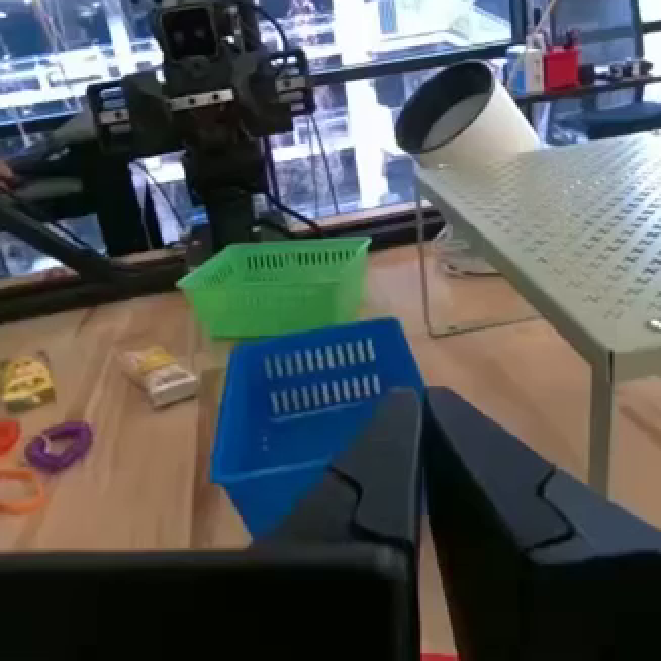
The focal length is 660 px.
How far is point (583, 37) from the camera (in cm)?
304.4
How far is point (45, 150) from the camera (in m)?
1.165
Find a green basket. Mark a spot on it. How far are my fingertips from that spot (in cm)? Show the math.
Where the fingertips would meet: pixel (433, 407), depth ≈ 10.9 cm
Green basket: pixel (277, 288), depth ≈ 56.3 cm
Ahead = object depth - fingertip depth = 56.3 - 10.9 = 45.4 cm
Right of the fingertips ≈ -8.9 cm
Down from the fingertips ≈ -2.5 cm
Total distance = sqrt(ahead^2 + right^2 + down^2) = sqrt(45.4^2 + (-8.9)^2 + (-2.5)^2) = 46.3 cm
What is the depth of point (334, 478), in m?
0.072
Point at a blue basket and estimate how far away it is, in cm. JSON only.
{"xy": [308, 379], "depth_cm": 44.7}
